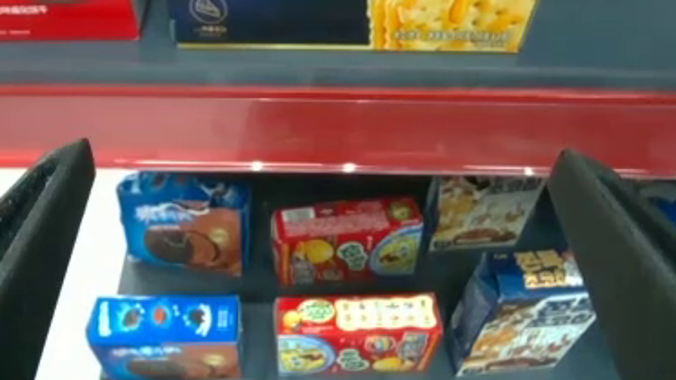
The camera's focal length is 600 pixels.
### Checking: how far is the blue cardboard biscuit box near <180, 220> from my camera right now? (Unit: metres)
0.564 m

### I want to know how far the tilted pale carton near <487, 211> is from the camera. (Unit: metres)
0.572 m

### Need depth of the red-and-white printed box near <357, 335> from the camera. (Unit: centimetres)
49.2 cm

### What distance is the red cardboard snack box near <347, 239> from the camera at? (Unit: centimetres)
55.0 cm

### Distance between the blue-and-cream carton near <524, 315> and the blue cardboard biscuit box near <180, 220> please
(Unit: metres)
0.308 m

